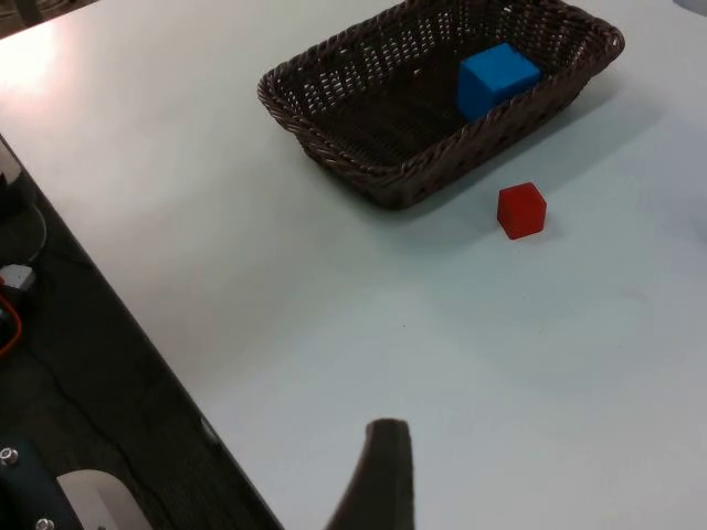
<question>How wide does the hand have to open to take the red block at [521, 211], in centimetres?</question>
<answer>Around 4.0 centimetres</answer>
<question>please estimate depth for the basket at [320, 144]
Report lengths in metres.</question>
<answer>Around 0.530 metres</answer>
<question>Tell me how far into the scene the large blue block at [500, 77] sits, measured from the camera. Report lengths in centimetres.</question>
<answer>Around 56.9 centimetres</answer>
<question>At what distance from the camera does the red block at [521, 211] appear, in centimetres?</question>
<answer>Around 51.7 centimetres</answer>
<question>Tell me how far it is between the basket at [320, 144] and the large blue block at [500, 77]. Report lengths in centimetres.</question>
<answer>Around 16.7 centimetres</answer>
